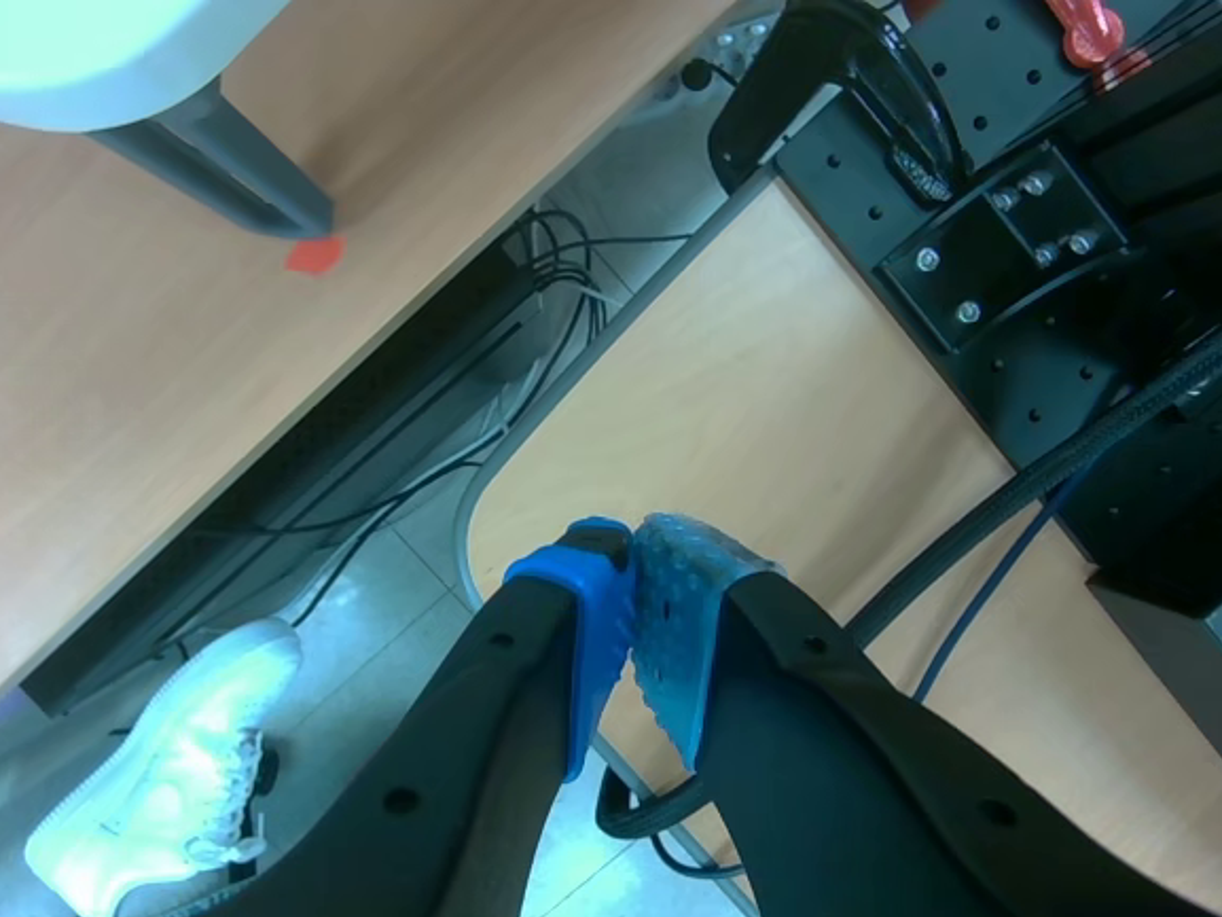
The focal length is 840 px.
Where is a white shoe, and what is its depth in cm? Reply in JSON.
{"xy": [157, 814], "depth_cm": 67.5}
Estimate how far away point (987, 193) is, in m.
0.356
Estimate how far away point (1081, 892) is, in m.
0.059
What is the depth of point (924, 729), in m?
0.077
